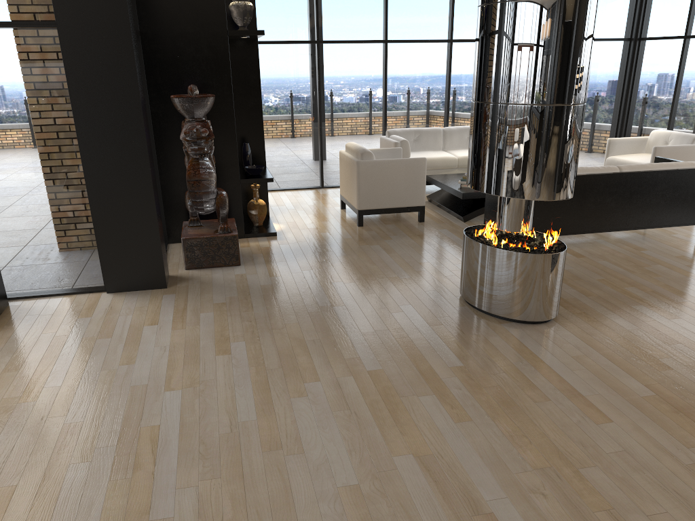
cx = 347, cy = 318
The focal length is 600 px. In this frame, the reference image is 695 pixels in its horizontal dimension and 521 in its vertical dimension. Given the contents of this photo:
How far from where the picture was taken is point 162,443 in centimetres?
300

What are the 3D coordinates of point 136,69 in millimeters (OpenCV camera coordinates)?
(-1563, -1837, 4429)

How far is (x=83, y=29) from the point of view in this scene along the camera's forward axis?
14.0ft

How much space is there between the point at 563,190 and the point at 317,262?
2485 mm

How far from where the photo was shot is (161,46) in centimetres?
568

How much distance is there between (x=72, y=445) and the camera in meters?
3.00

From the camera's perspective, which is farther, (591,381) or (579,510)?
(591,381)

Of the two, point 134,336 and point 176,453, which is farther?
point 134,336

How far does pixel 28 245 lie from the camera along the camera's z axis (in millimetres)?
4827

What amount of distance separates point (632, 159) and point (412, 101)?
126 inches

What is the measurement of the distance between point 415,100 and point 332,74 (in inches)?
52.0

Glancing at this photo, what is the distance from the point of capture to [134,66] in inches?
174

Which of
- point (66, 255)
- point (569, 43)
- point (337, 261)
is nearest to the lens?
point (569, 43)

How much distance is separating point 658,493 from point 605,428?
51 centimetres

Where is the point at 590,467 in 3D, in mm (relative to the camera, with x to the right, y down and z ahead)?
(1125, 693, 2771)

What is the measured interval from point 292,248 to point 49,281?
7.51 feet

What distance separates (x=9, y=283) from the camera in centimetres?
490

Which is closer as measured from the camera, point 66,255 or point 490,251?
point 490,251

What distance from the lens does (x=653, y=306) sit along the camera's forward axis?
4573mm

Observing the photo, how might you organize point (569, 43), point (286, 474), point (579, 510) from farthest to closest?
point (569, 43), point (286, 474), point (579, 510)

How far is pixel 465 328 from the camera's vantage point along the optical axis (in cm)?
424

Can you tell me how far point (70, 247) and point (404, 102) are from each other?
5764mm

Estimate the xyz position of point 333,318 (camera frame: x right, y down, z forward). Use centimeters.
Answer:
(-10, 0, 444)
